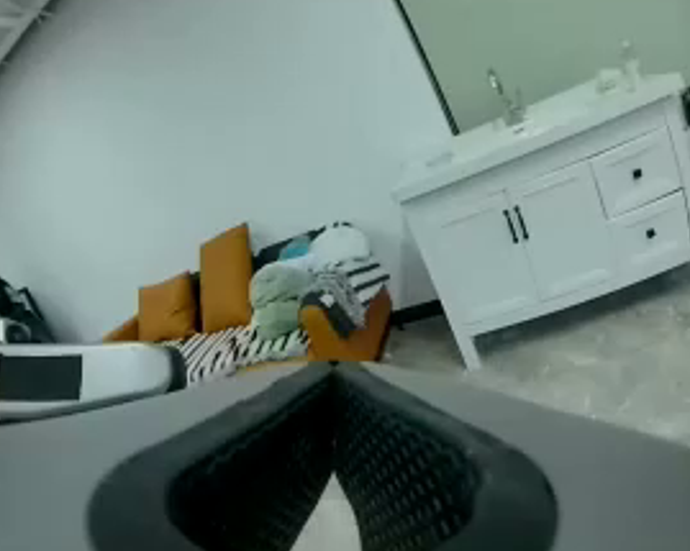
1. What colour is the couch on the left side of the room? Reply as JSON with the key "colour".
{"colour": "orange-brown"}
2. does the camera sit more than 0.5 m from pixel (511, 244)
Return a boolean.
True
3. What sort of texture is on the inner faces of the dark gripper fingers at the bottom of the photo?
They have a bumpy, grid-like texture.
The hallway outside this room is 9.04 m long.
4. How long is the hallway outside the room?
9.04 m
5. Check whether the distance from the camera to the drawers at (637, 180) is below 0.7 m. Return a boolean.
False
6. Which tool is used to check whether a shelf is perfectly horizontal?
A spirit level
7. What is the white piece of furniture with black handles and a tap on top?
It is a bathroom vanity with a sink.
